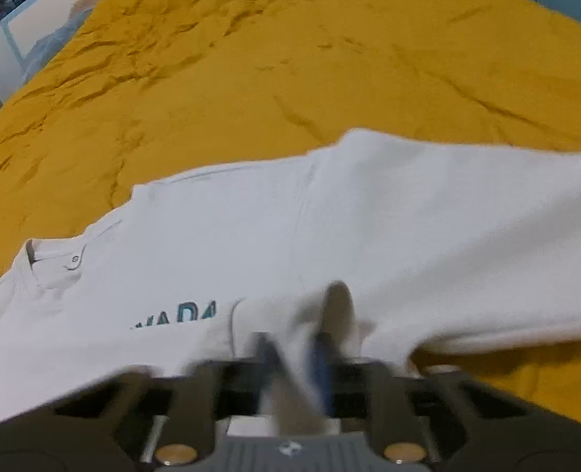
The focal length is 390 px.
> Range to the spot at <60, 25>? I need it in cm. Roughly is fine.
I'd estimate 137 cm.
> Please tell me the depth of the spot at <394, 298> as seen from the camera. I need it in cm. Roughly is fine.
Around 18 cm.
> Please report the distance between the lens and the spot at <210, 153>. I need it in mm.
It's 366 mm away.
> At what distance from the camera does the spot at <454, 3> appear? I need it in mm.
Approximately 481 mm.
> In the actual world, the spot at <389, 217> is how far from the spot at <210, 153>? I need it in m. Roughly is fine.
~0.21 m
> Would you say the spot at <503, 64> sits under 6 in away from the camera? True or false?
false
